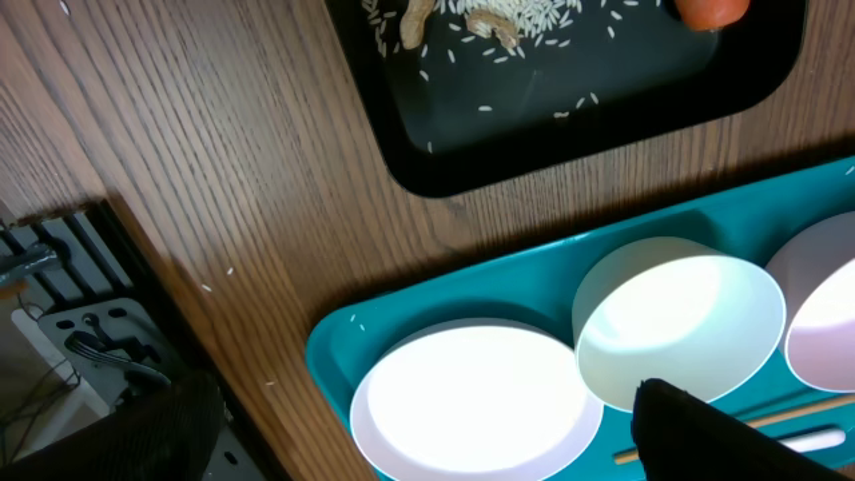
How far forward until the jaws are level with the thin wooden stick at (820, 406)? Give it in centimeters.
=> Around 18.4 centimeters to go.
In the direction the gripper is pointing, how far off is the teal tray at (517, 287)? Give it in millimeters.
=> That'd be 176 millimeters.
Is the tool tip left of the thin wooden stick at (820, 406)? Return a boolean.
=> true
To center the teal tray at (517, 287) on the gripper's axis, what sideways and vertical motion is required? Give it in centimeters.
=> It's 5.9 centimeters right and 8.3 centimeters down in the gripper's frame.
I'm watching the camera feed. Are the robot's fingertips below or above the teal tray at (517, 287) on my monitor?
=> The robot's fingertips appear below the teal tray at (517, 287) in the photo.
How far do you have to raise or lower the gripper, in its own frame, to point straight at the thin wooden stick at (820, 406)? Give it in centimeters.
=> The gripper should go 20.0 centimeters down.
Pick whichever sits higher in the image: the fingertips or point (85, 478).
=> The fingertips are higher in the image.
